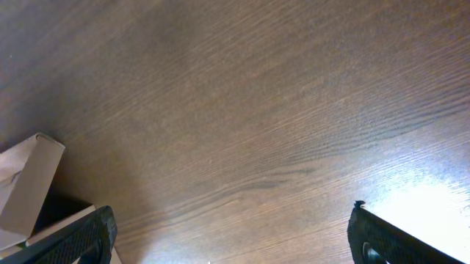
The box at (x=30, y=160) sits 12.2 inches from the camera.
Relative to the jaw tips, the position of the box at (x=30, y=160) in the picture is higher.
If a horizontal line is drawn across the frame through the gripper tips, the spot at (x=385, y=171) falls above it.
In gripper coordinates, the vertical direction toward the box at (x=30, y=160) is down.
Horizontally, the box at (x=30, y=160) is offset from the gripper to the left.
